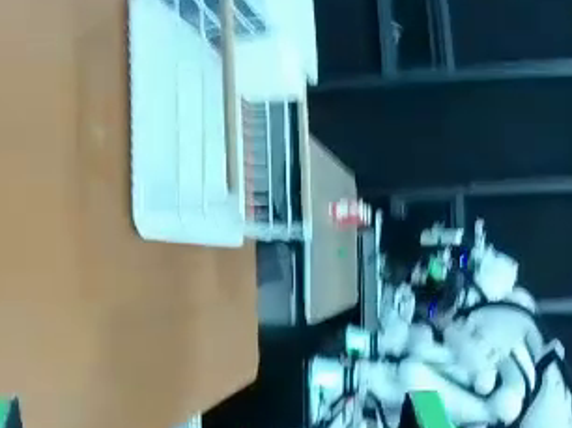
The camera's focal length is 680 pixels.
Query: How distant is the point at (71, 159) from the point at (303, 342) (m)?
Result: 1.659
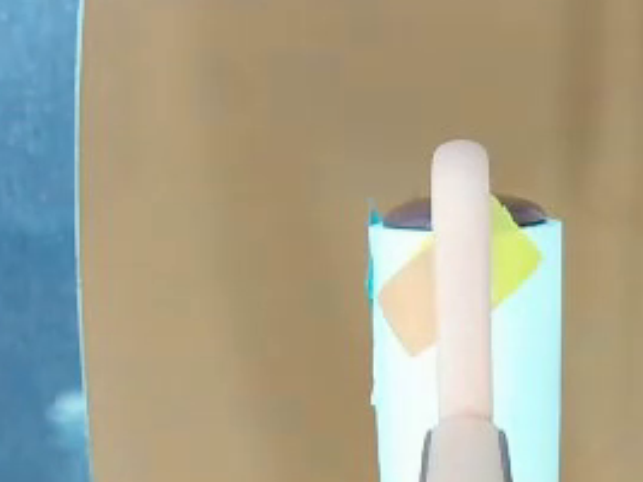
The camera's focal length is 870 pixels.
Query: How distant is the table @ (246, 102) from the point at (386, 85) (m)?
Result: 0.075
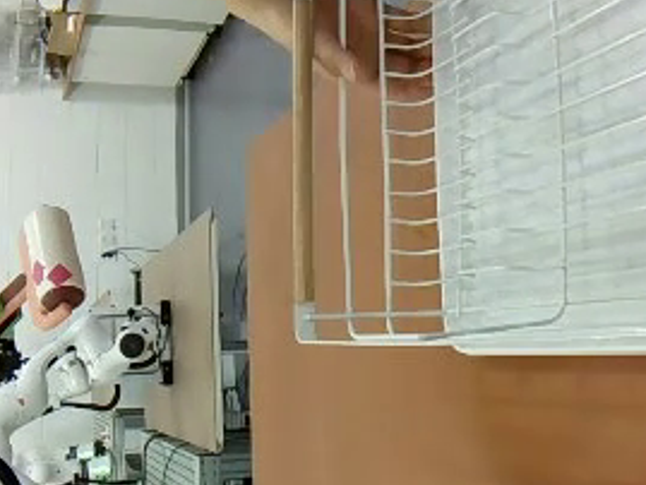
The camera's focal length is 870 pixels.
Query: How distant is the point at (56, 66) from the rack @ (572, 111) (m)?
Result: 4.052
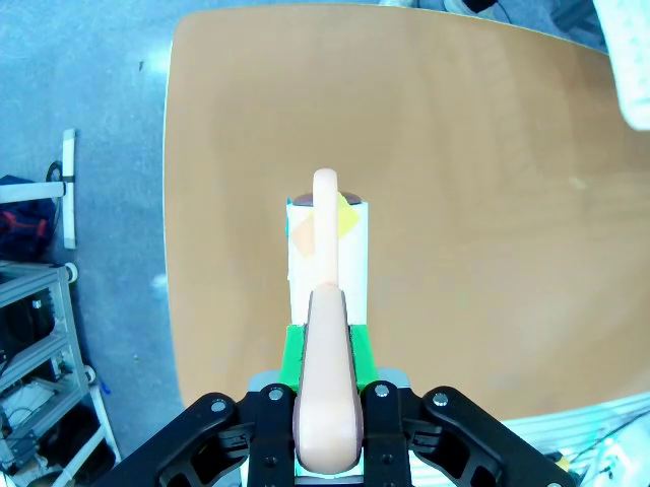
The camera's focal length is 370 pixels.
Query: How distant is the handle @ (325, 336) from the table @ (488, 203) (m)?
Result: 0.387
